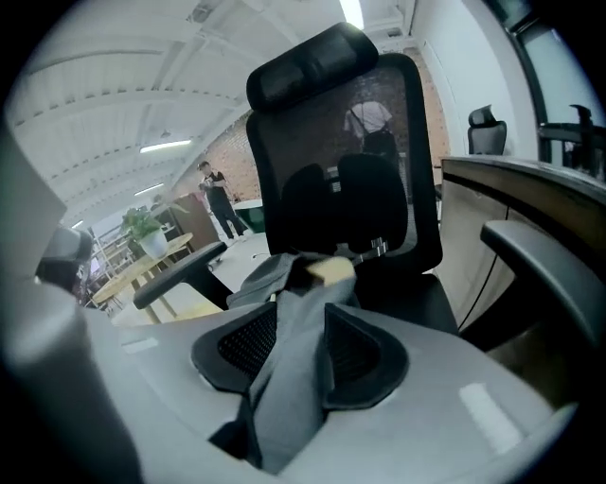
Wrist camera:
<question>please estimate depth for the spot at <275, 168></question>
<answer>39.7 centimeters</answer>
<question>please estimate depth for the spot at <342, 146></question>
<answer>29.9 centimeters</answer>
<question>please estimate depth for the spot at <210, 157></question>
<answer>324.0 centimeters</answer>
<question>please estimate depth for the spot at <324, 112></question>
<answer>28.4 centimeters</answer>
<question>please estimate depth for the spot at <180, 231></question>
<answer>149.2 centimeters</answer>
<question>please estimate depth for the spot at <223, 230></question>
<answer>253.8 centimeters</answer>
